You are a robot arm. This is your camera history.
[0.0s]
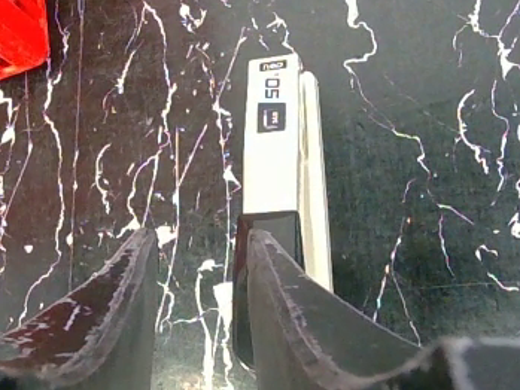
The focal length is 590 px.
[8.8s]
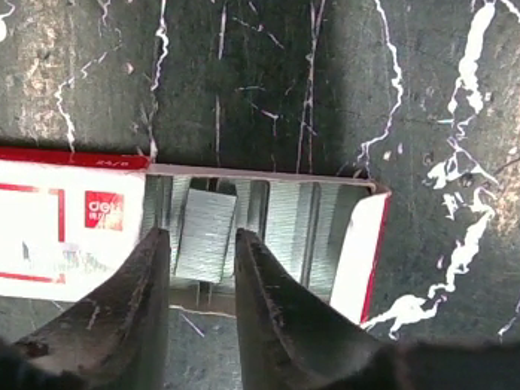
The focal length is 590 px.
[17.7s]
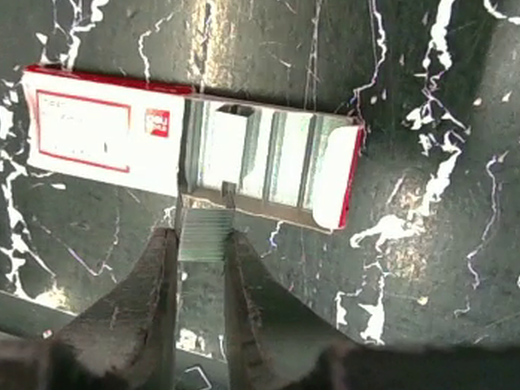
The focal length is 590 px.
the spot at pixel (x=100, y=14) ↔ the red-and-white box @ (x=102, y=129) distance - 4 centimeters
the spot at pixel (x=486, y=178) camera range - 20 centimeters
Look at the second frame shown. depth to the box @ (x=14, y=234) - 15 centimeters
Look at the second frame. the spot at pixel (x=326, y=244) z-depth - 15 centimeters
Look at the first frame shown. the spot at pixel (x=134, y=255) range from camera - 12 centimeters
